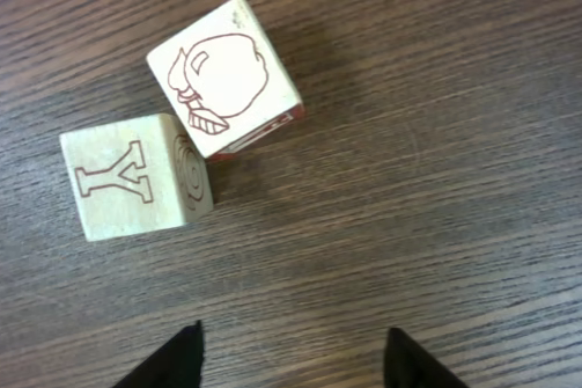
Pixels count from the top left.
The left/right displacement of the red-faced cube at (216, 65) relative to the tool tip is 1.9cm to the left.
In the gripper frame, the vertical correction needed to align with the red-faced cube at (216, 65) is 6.5cm up.
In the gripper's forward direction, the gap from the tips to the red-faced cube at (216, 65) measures 2.7cm.
